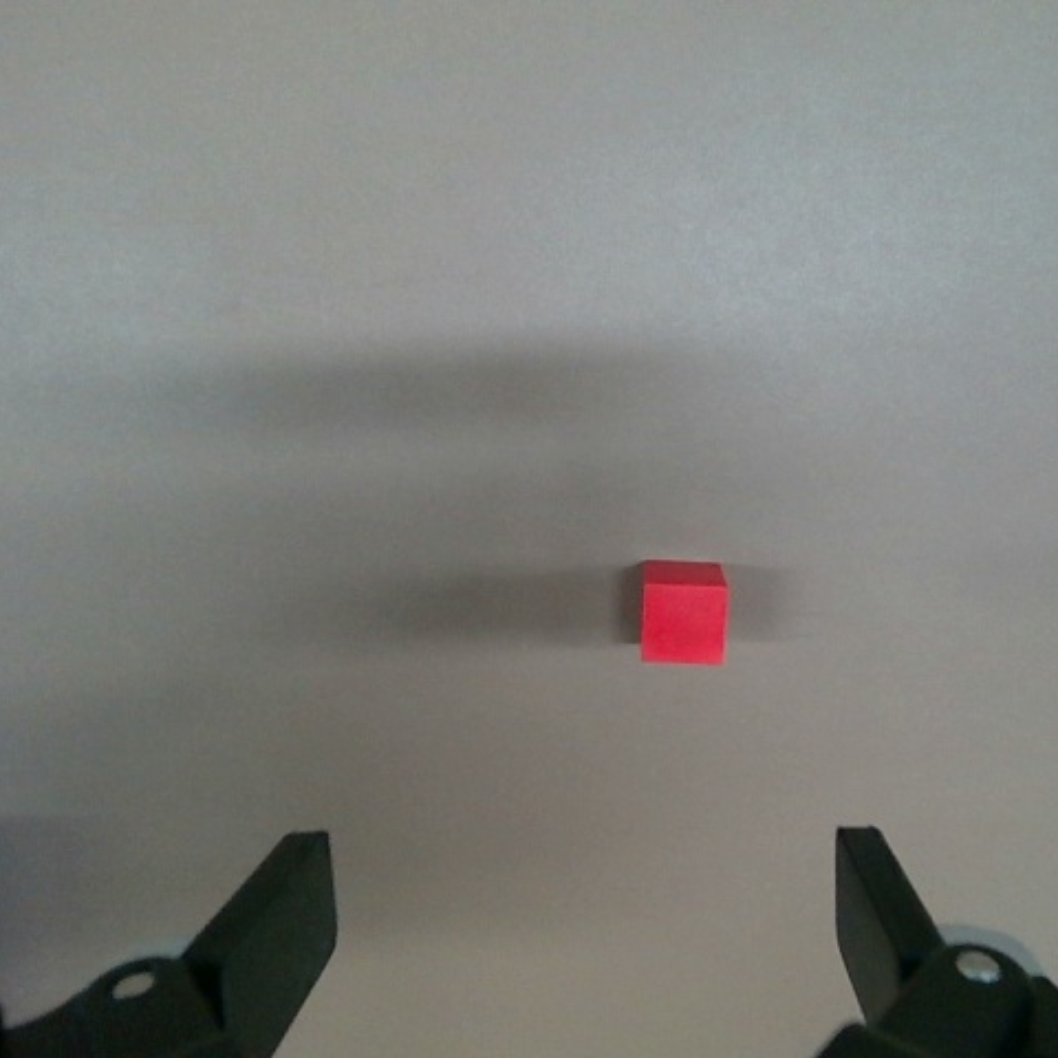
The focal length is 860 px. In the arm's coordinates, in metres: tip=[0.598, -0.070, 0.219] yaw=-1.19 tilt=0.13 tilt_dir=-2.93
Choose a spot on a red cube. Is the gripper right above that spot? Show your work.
Red cube: pixel (684, 594)
Going straight down, the gripper lands at: (623, 546)
Error right in the picture: about 0.025 m
Error up in the picture: about -0.012 m
Picture right, in the arm's axes = (cos(yaw), sin(yaw)) = (cos(-1.19), sin(-1.19)) = (0.372, -0.928)
Picture up, in the arm's axes = (-sin(yaw), cos(yaw)) = (0.928, 0.372)
Move = error right * picture right + error up * picture up = 0.025 * (0.372, -0.928) + (-0.012) * (0.928, 0.372) = (-0.002, -0.028) m
Goal = tip + move = (0.598, -0.070) + (-0.002, -0.028) = (0.596, -0.098) m
Distance to move = sqrt((-0.002)^2 + (-0.028)^2) = 0.028 m
Lined up (within 0.02 m)? 0.028 >= 0.02, so no
